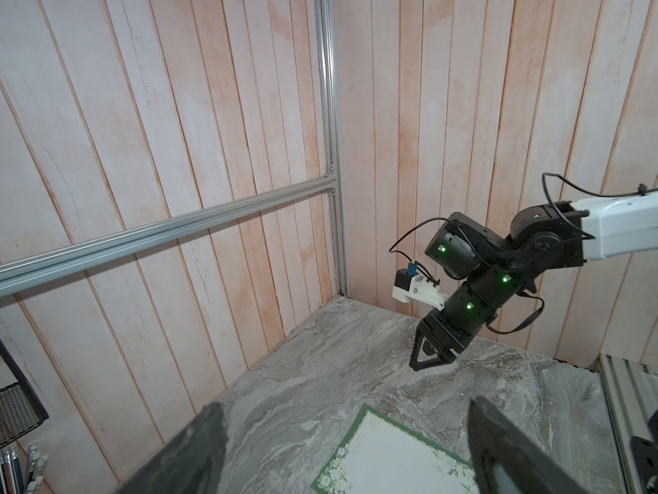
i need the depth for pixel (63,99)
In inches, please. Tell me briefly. The depth at pixel (63,99) is 15.9 inches.
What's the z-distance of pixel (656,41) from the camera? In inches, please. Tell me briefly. The depth of pixel (656,41) is 16.7 inches.
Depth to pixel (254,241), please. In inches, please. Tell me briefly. The distance between the lens and pixel (254,241) is 26.4 inches.
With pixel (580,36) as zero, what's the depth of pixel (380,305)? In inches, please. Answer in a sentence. Subtracting the depth of pixel (580,36) from that of pixel (380,305) gives 17.1 inches.
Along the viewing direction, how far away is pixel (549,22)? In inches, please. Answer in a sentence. Seen from the camera, pixel (549,22) lies at a depth of 19.4 inches.
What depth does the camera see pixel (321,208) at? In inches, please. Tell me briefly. Looking through the camera, pixel (321,208) is about 33.2 inches away.
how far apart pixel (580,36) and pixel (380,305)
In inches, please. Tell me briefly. distance from pixel (580,36) to pixel (380,305) is roughly 29.4 inches
